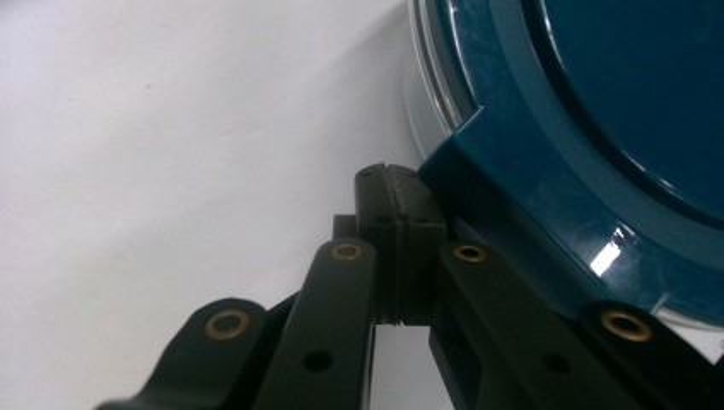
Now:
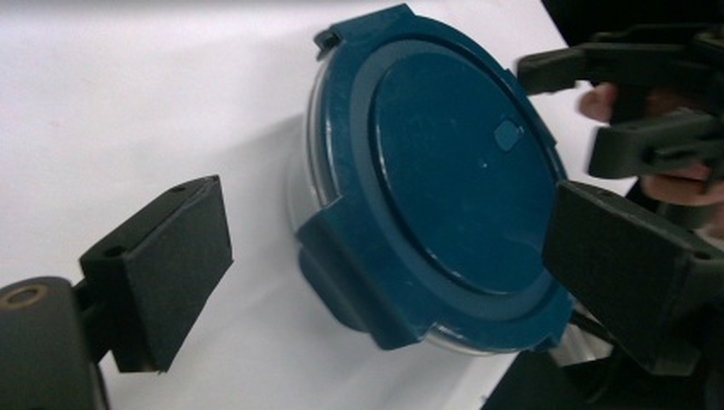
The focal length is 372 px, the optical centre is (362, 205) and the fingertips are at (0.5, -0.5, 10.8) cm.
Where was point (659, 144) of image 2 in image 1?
out of view
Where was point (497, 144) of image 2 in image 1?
out of view
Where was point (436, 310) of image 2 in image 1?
[665, 272]
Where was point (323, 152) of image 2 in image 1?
[446, 40]
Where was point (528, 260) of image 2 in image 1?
out of view
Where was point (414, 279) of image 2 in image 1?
[622, 224]
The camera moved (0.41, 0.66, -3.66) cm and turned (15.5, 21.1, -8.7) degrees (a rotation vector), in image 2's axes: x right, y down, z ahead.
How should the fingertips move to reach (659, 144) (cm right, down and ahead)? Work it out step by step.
In image 1: out of view, so can't triangulate
Estimated depth ~ 14.6 cm
Right of the camera = (x - centre x) * depth / focal length = (659 - 362) * 14.6 / 372 = 11.7 cm
Down from the camera = (y - centre y) * depth / focal length = (144 - 205) * 14.6 / 372 = -2.4 cm
From the fingertips = (right, down, depth) - fingertips = (11.7, -2.4, 14.6) - (0.5, -0.5, 10.8) = (11.2, -1.9, 3.8) cm
Is that point where the fingertips would close? no
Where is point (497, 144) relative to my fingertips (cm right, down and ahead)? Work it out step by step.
In image 1: out of view, so can't triangulate
Estimated depth ~ 16.8 cm
Right of the camera = (x - centre x) * depth / focal length = (497 - 362) * 16.8 / 372 = 6.1 cm
Down from the camera = (y - centre y) * depth / focal length = (144 - 205) * 16.8 / 372 = -2.8 cm
From the fingertips = (right, down, depth) - fingertips = (6.1, -2.8, 16.8) - (0.5, -0.5, 10.8) = (5.6, -2.3, 6.0) cm
Is that point where the fingertips would close? no
